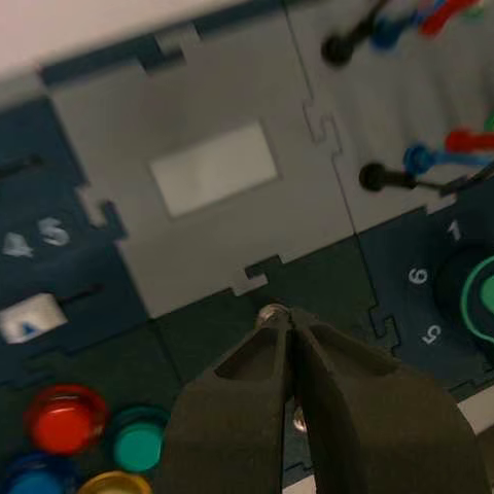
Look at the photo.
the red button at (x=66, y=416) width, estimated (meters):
0.031
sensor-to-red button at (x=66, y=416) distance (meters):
0.183
